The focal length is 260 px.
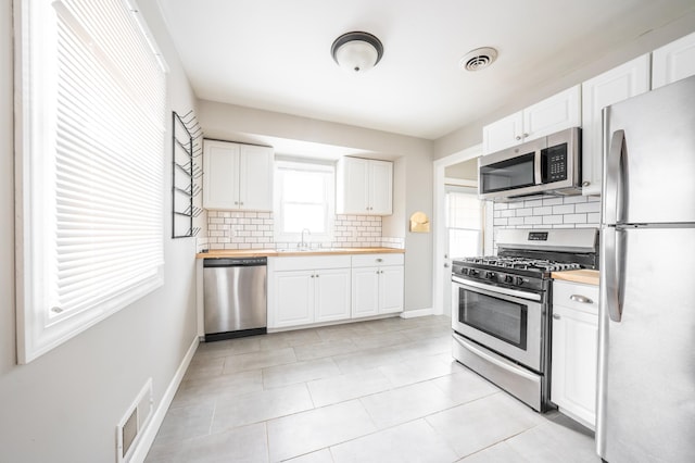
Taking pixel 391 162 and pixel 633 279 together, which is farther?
pixel 391 162

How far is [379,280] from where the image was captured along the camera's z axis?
11.2 ft

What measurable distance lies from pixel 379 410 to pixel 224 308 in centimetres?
191

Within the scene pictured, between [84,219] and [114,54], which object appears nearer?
[84,219]

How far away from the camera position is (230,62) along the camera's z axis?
2131 millimetres

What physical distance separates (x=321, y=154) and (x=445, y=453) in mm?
3261

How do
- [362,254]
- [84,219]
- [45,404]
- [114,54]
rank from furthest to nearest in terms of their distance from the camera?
[362,254] > [114,54] > [84,219] > [45,404]

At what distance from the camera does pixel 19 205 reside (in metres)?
0.66

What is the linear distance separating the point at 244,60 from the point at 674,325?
3.01 metres

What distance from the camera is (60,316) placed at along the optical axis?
777mm

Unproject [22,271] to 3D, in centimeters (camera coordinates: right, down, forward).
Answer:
(-83, 10, 66)

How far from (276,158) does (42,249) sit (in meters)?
3.03

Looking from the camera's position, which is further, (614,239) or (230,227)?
(230,227)

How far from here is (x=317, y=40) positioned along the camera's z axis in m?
1.86

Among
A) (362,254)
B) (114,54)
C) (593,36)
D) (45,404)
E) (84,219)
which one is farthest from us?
(362,254)

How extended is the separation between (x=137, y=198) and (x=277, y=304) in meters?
1.96

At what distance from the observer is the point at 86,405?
0.93 m

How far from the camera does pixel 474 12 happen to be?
1605 mm

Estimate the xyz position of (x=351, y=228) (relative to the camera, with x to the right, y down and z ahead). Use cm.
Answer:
(6, -4, 395)

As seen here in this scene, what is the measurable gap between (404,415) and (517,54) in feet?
8.92

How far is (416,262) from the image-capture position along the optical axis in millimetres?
3648

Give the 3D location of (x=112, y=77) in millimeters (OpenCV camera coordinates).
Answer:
(-972, -636, 1070)

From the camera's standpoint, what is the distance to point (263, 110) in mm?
2893
